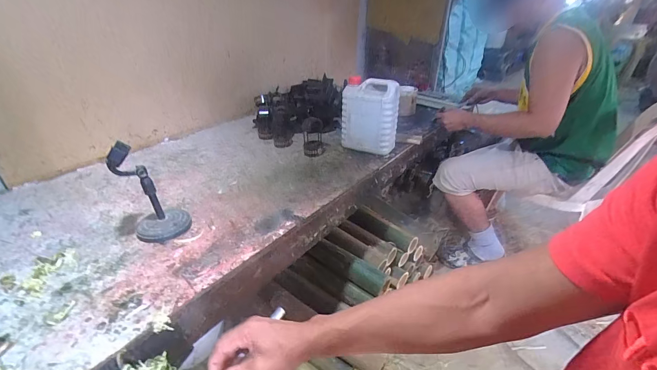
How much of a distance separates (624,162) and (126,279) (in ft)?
4.526

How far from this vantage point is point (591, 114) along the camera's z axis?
1.032m

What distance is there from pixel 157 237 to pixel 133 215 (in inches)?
5.59

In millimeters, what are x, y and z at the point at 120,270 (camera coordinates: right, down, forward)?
(-384, 158, 572)

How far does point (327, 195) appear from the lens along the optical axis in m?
0.816

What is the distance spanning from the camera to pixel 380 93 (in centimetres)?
99.9

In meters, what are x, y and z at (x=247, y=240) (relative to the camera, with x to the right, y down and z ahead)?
(-0.172, 0.117, 0.657)

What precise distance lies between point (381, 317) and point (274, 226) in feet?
1.234

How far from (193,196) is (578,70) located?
1.261 m

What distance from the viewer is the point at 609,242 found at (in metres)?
0.248

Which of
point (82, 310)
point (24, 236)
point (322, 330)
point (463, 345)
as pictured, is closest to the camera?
point (463, 345)

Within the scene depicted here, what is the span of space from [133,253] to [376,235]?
31.44 inches

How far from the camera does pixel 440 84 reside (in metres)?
2.197

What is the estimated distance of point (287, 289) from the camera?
3.470 feet

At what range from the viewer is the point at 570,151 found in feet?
3.567

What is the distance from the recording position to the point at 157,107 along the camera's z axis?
1054 mm

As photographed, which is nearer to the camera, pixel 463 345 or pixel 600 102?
pixel 463 345

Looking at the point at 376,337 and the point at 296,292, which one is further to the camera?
the point at 296,292

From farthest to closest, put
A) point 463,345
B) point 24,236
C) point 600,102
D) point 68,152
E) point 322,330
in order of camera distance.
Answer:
point 600,102
point 68,152
point 24,236
point 322,330
point 463,345

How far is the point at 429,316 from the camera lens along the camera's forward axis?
0.357m

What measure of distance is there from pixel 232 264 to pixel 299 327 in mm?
226

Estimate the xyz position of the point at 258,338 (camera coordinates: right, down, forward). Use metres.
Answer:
(-0.091, 0.198, 0.399)
